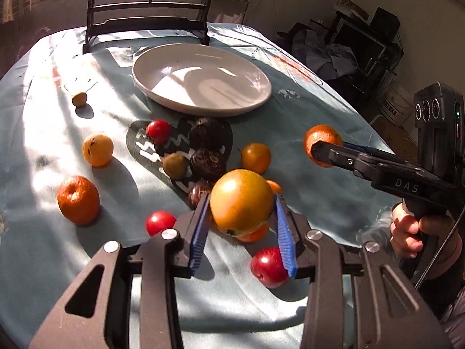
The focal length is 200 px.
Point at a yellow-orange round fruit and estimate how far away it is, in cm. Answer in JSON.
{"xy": [242, 195], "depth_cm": 10.1}
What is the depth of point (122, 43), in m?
0.40
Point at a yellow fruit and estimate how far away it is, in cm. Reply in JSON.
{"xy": [96, 147], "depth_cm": 17.2}
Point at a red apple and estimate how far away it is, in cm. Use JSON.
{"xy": [267, 267], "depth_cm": 14.1}
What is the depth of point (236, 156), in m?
0.26
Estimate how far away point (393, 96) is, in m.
1.05
